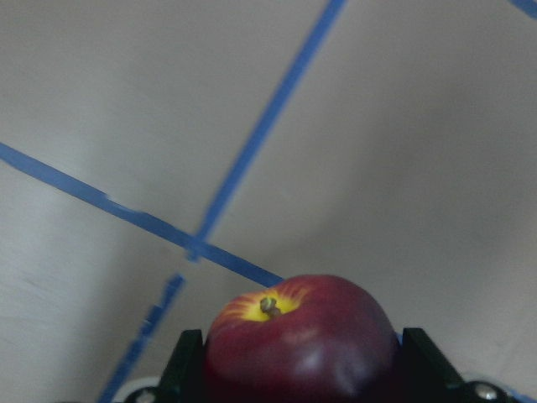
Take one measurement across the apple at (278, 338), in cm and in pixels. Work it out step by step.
Physical span ≈ 7.4 cm
Edge pixels: (206, 338), (396, 338)
Apparent span = 396 − 206 = 190 px
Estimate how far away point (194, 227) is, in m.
0.25
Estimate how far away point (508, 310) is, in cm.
27.5
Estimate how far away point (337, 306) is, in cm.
14.8
